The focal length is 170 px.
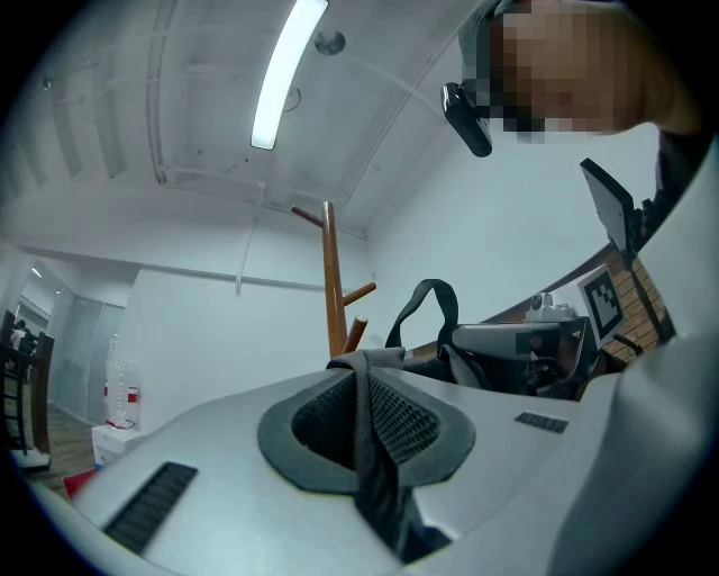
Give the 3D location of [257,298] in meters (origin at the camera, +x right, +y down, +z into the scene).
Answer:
(-0.889, 0.112, 1.336)

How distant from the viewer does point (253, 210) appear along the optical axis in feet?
5.487

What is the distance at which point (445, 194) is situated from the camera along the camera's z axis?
123.5 cm

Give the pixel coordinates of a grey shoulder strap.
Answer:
[369,428]

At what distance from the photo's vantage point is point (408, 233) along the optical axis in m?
1.604

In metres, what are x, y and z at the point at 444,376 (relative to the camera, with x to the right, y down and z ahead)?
(0.088, 0.096, 0.157)

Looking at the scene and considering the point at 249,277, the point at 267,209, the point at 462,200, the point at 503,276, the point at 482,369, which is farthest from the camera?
the point at 267,209

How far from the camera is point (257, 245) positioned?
1.521m

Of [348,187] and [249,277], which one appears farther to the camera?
[348,187]

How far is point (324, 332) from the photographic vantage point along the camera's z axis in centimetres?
148.9

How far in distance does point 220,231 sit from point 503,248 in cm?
235.5

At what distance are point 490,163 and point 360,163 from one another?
1.325 metres

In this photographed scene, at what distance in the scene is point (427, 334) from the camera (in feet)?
4.253

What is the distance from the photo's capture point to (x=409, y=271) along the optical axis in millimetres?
1555

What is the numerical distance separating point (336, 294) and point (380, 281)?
1.657 m

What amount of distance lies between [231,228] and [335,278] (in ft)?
5.856

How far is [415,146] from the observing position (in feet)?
4.646

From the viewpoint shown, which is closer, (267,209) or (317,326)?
(317,326)
